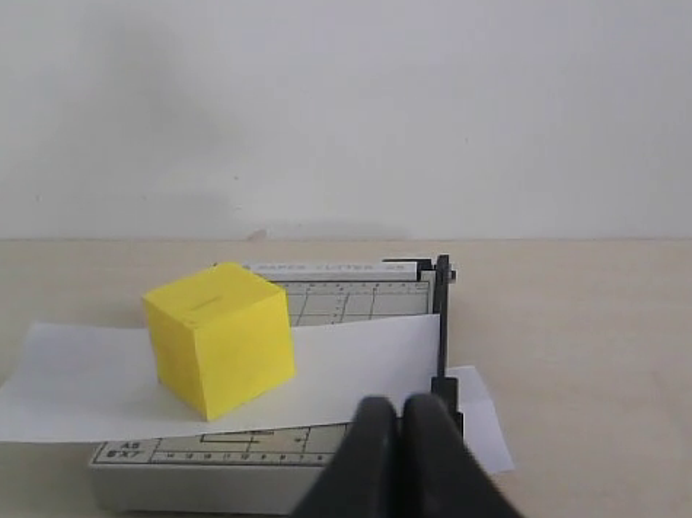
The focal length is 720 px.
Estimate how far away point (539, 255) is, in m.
0.658
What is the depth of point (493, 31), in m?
0.598
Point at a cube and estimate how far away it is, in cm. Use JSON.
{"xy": [219, 325], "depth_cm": 39.5}
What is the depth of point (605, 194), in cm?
65.9
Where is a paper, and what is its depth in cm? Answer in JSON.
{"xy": [82, 386], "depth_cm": 44.3}
